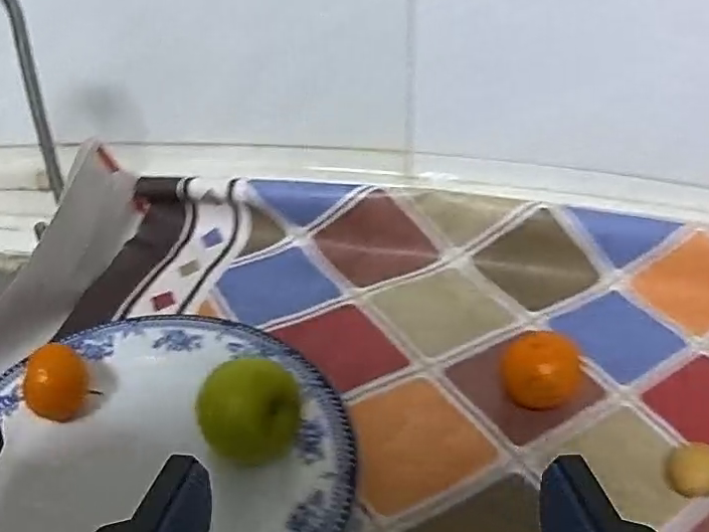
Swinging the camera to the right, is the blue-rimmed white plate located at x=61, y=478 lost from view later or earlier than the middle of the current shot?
earlier
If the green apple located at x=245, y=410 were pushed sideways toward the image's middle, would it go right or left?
right
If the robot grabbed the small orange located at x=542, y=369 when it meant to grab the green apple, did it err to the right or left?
right
